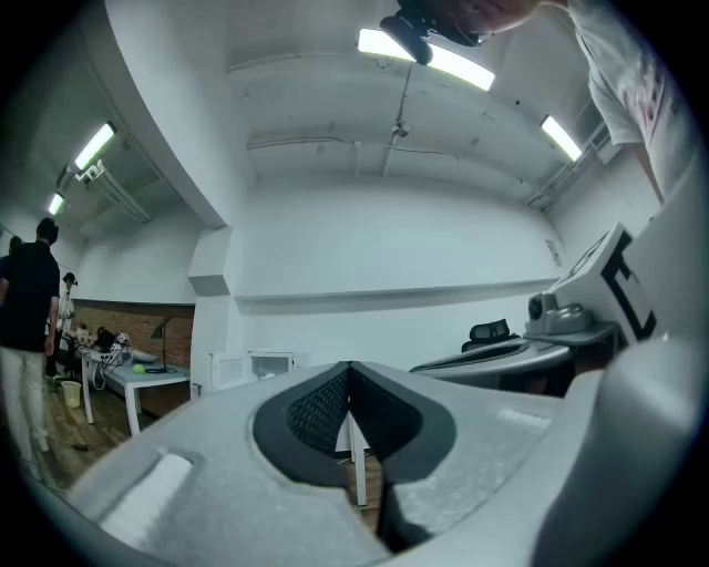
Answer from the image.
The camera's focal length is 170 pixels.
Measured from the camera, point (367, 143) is 62.7 inches away.
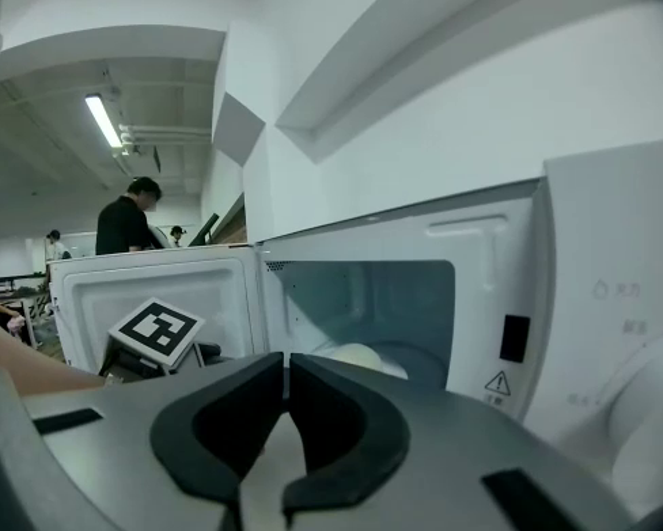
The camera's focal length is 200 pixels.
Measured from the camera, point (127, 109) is 60.4 inches away.
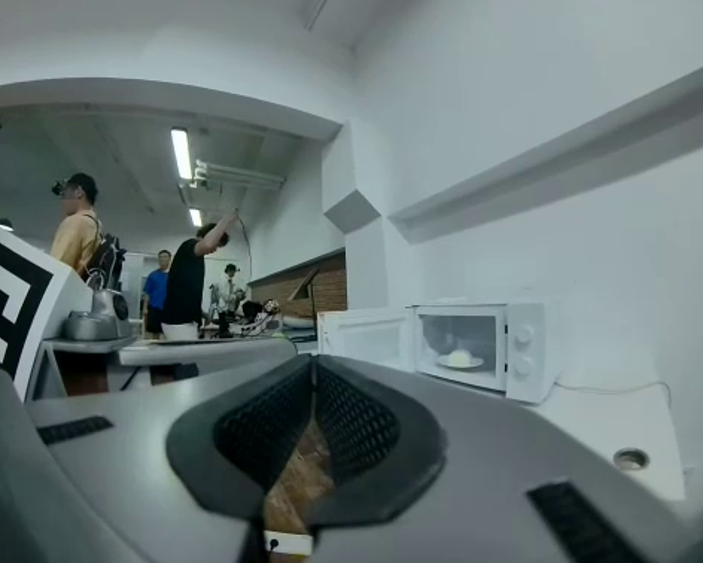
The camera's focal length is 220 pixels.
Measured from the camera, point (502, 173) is 30.2 inches away.
